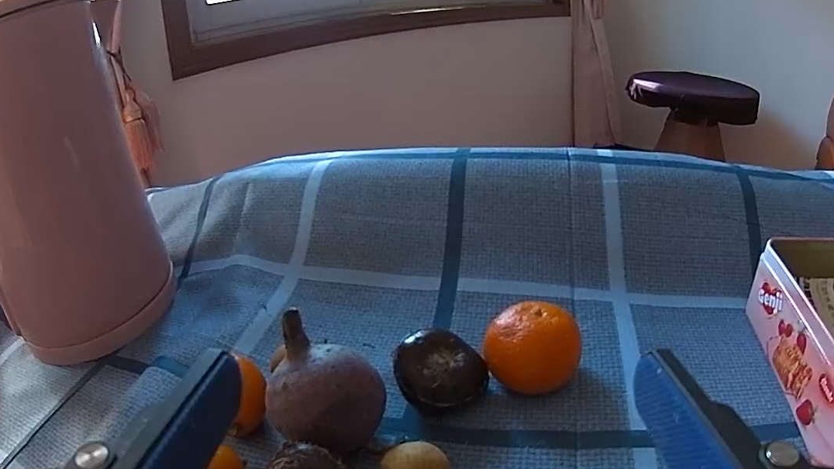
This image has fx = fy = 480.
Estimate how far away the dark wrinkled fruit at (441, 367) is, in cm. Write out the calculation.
True size ≈ 4.0 cm
Edge pixels: (396, 383), (480, 355)
Size in the image = √((480 - 396)² + (383 - 355)²) = 89 px
Distance from the camera = focal length × true size / size in the image = 480 × 4.0 / 89 = 21.6 cm
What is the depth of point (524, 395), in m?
0.21
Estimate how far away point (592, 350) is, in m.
0.23
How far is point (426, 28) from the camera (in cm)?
146.1
